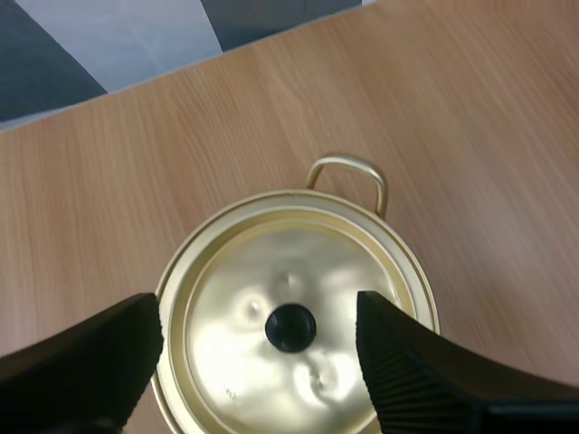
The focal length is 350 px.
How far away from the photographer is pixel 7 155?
350 millimetres

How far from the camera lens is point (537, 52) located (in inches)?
12.97

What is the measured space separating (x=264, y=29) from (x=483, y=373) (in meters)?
0.370

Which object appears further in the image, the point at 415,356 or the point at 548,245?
the point at 548,245

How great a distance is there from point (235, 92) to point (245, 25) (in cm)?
6.7

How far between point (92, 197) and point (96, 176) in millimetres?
21

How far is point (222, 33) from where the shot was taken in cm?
35.0

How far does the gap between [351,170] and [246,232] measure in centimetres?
12.3

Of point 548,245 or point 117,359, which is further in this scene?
point 548,245

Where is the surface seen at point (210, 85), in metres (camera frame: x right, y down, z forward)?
(-0.086, -0.132, 0.353)

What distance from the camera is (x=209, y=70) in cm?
35.9

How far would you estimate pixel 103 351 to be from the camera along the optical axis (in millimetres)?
86

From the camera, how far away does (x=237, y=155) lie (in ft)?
1.068

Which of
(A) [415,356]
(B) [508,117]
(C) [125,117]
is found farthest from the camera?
(C) [125,117]

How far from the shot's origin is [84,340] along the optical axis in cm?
8.0

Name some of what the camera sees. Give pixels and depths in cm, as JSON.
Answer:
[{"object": "knob", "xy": [289, 328], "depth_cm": 18.2}, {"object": "lid", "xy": [272, 272], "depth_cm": 22.1}]

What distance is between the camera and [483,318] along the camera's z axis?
0.262 metres

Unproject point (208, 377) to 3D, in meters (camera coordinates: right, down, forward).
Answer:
(-0.052, 0.096, 0.208)
